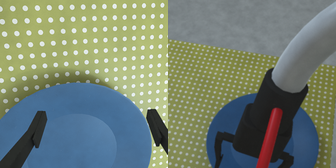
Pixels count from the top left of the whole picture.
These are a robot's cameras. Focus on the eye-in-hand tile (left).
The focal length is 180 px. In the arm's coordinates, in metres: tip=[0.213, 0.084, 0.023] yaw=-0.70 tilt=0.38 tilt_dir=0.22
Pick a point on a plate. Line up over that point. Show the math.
Plate: pixel (76, 136)
Spot straight below the gripper: (80, 88)
Offset right in the image: about -0.007 m
Offset up in the image: about -0.080 m
Image right, in the arm's axes = (cos(yaw), sin(yaw)) = (cos(-0.70), sin(-0.70)) = (0.765, -0.644)
Image up, in the arm's axes = (-sin(yaw), cos(yaw)) = (0.644, 0.765)
Move = offset right * image right + offset up * image up = -0.007 * (0.765, -0.644) + (-0.080) * (0.644, 0.765) = (-0.057, -0.057) m
Target = tip + move = (0.213, 0.084) + (-0.057, -0.057) = (0.156, 0.027) m
Distance to move = sqrt((-0.057)^2 + (-0.057)^2) = 0.081 m
Lined up already (within 0.02 m)? 0.081 >= 0.02, so no
